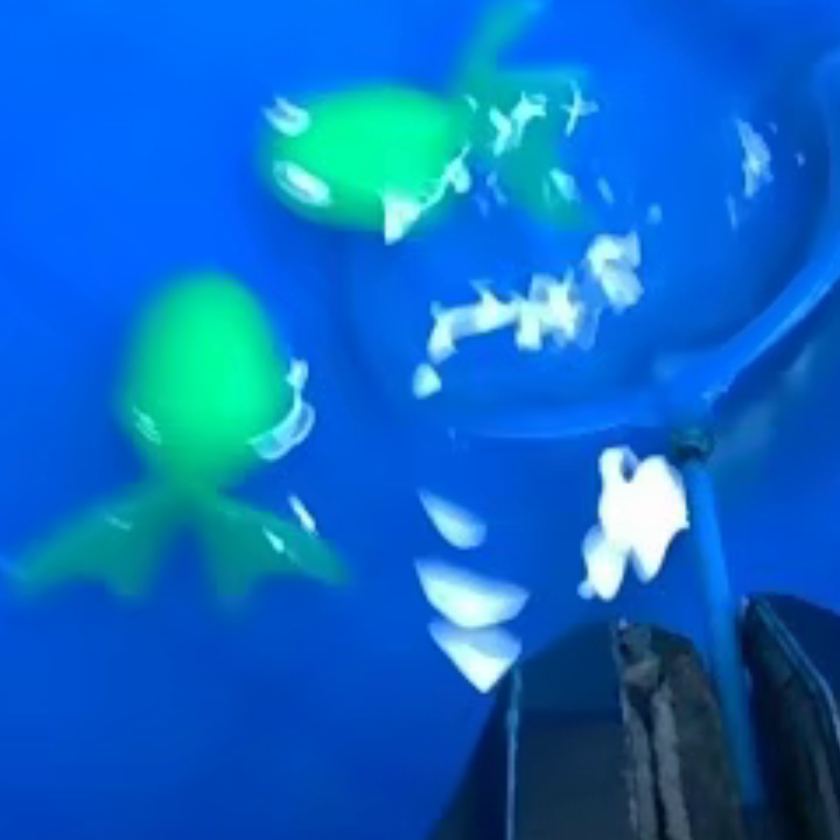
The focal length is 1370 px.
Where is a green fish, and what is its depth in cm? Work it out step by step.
Position in the image: (379, 155)
Edges: (309, 217), (582, 90)
Apparent size = √((582 - 309)² + (217 - 90)²) = 301 px
Actual size ≈ 3.8 cm
Depth = focal length · actual size / apparent size = 1370 · 3.8 / 301 = 17.3 cm
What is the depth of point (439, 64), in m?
0.17
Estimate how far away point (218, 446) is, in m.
0.16
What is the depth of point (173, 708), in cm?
15.8
